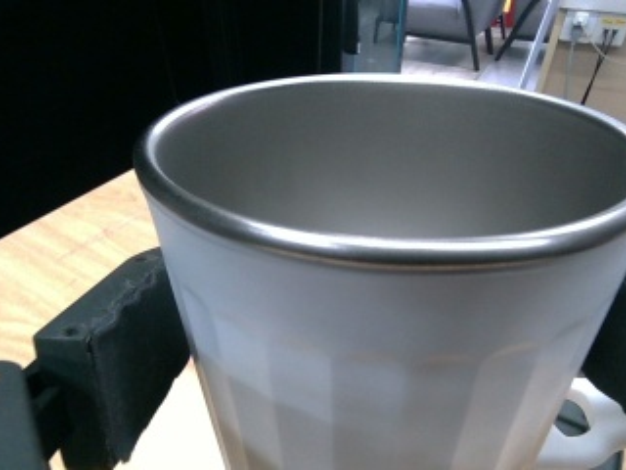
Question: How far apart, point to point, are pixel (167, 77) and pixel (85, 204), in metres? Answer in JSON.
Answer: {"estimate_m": 1.001}

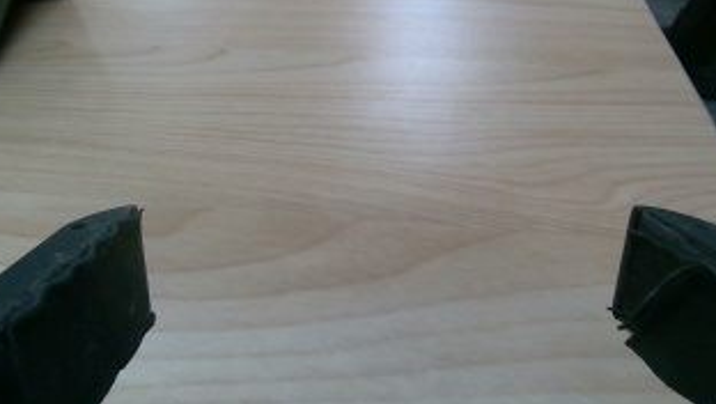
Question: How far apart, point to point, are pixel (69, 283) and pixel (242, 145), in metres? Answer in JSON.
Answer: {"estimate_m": 0.135}

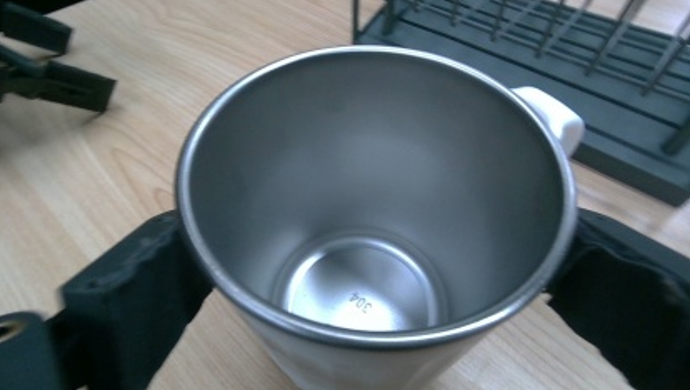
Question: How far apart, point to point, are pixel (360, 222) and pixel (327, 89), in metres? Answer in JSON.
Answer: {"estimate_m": 0.056}

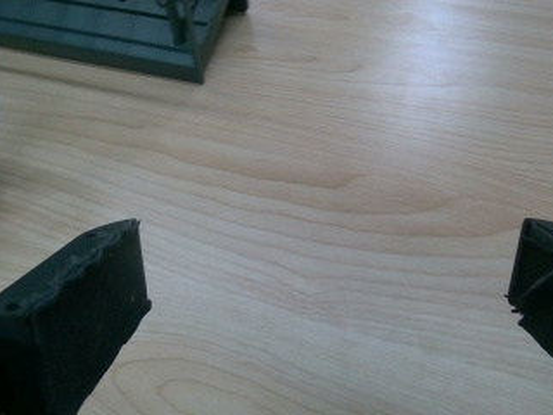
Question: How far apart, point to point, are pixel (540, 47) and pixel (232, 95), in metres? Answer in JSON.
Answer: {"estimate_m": 0.222}

